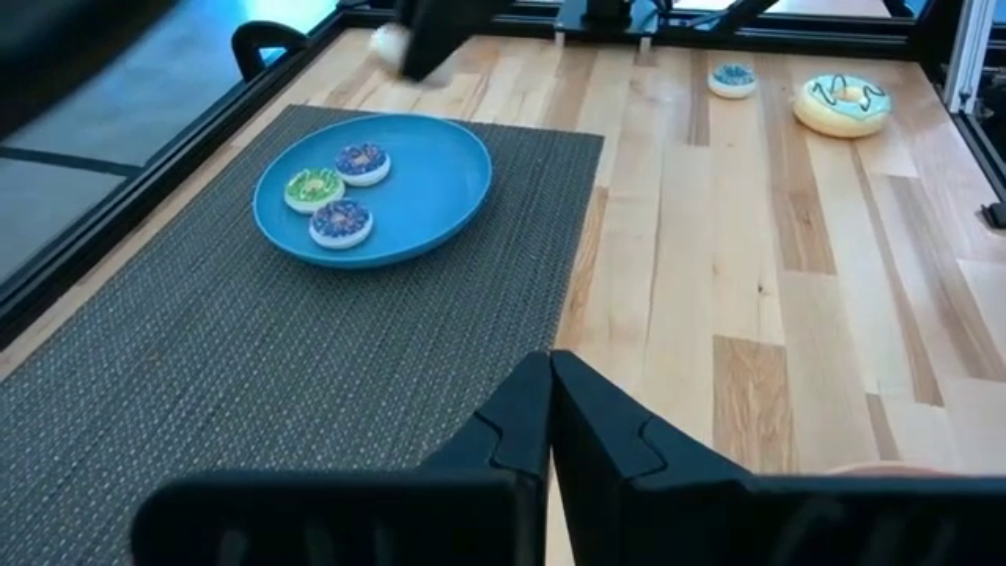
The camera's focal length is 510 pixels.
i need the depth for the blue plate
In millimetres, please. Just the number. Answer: 441
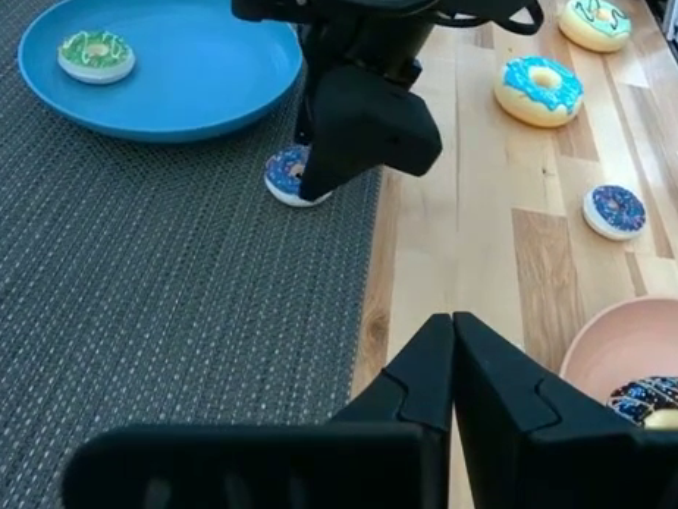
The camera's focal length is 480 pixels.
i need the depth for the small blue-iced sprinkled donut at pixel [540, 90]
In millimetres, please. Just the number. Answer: 430
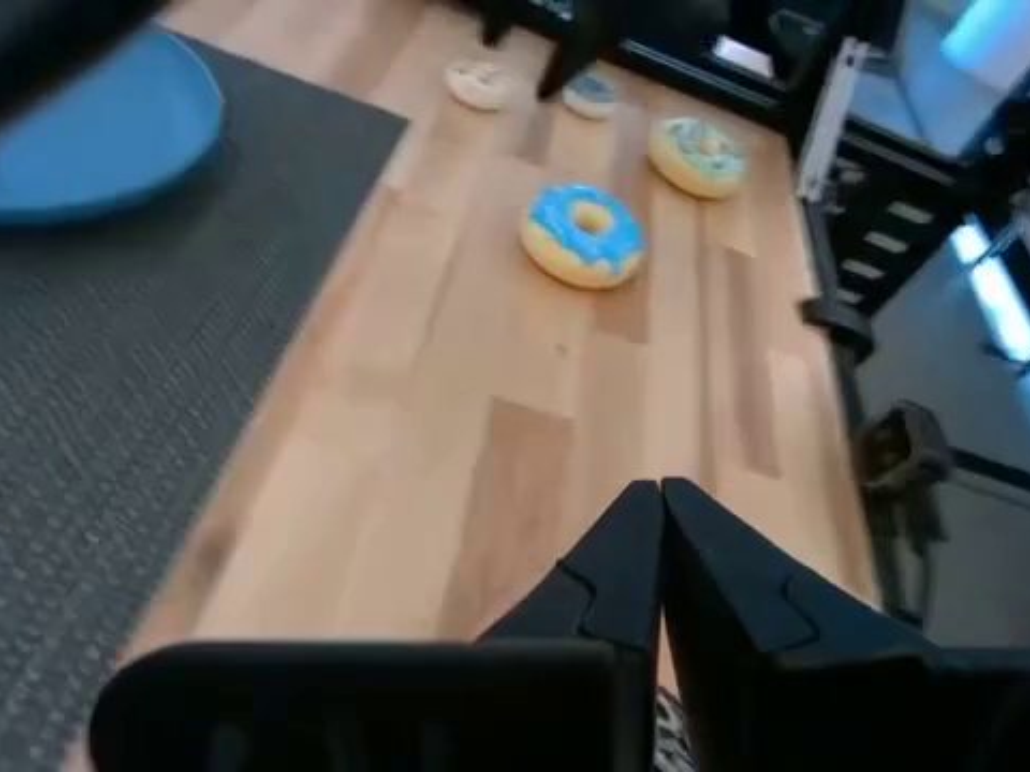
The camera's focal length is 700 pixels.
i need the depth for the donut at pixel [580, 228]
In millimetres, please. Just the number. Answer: 463
